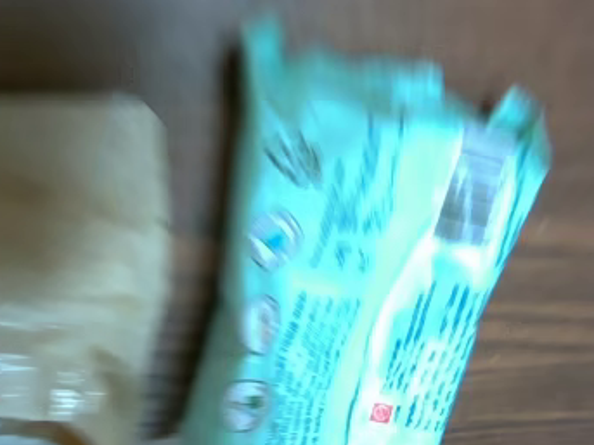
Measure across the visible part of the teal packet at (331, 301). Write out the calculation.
Real span ≈ 6.2 cm
Edge pixels: (222, 282), (476, 327)
Span in pixels = √((476 − 222)² + (327 − 282)²) = 258 px
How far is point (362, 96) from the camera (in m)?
0.115
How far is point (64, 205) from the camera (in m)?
0.120
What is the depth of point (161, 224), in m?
0.132
